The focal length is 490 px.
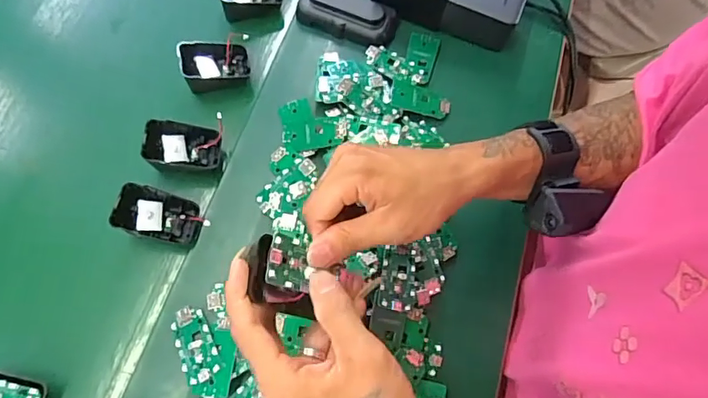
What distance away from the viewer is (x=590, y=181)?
1.309 feet

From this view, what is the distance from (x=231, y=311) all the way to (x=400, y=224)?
11.5cm

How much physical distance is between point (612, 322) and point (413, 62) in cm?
33.3

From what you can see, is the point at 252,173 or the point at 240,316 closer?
the point at 240,316

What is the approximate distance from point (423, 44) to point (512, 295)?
0.28m

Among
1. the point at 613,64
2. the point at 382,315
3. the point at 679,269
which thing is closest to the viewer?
the point at 679,269

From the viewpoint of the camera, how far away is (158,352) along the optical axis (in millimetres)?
418

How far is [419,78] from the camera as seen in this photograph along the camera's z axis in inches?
20.48

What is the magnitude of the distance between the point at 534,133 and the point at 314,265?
19.5 centimetres

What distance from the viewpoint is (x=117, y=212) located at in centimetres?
42.8

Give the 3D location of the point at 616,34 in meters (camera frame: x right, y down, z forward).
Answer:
(0.425, -0.266, 0.799)

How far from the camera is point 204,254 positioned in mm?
446

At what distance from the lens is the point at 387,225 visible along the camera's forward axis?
313 mm

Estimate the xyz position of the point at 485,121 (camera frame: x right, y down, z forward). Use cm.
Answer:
(14.4, -8.5, 54.1)

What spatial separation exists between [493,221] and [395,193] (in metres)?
0.19

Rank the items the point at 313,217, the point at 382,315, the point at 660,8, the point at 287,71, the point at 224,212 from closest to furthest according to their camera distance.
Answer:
1. the point at 313,217
2. the point at 382,315
3. the point at 224,212
4. the point at 287,71
5. the point at 660,8

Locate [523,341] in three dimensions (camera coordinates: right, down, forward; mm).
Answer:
(144, 121, 420)

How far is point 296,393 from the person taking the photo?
26.5cm

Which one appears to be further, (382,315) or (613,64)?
(613,64)

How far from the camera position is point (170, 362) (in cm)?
41.4

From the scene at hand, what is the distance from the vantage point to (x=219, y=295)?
0.43 metres

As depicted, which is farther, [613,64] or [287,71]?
[613,64]

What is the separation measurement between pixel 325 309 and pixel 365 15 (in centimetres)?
35.8
